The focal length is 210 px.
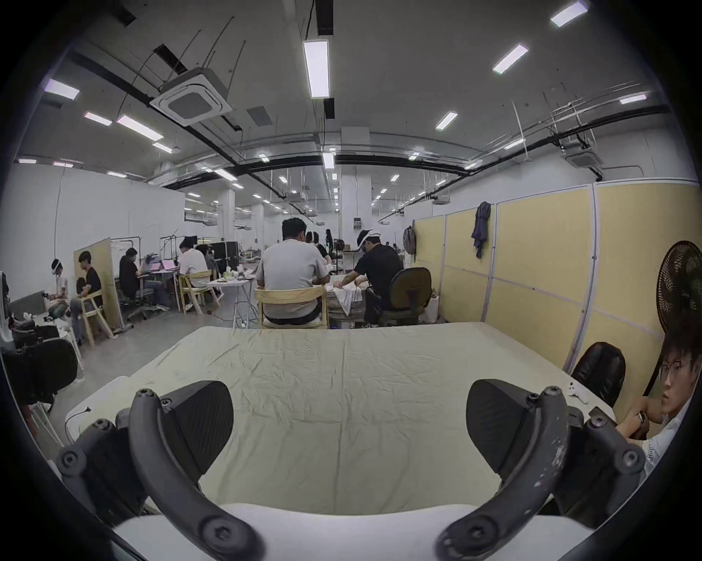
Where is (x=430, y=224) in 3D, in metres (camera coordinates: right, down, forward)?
(1.173, -0.838, 2.856)

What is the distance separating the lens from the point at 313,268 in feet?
4.882

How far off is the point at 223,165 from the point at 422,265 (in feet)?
23.027

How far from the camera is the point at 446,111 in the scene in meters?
4.444

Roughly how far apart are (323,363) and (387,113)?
7118 millimetres

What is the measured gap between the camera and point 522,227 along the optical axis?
1.181 m

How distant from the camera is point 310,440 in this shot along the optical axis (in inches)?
18.21

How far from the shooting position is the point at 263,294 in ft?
4.391

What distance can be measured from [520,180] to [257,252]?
9.385 metres

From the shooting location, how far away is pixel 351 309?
227.4cm

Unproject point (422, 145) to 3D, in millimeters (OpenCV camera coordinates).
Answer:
(2635, -5027, 6369)

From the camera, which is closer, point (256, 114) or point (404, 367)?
point (404, 367)

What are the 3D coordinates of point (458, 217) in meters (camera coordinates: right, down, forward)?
(1.248, -0.741, 2.141)

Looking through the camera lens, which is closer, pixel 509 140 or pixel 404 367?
pixel 404 367

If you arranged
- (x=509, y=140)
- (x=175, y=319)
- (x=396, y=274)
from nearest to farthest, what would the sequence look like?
(x=396, y=274) < (x=175, y=319) < (x=509, y=140)

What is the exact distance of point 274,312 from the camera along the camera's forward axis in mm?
1397

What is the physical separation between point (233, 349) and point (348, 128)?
7.531 meters

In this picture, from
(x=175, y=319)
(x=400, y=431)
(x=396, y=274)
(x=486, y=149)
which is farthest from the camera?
(x=486, y=149)

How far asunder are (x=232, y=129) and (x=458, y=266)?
779.3cm

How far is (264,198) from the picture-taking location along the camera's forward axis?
691.1 cm

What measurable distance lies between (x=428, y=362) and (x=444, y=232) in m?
2.100

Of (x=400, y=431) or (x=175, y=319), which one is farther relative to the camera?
(x=175, y=319)

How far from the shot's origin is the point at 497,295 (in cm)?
149.7
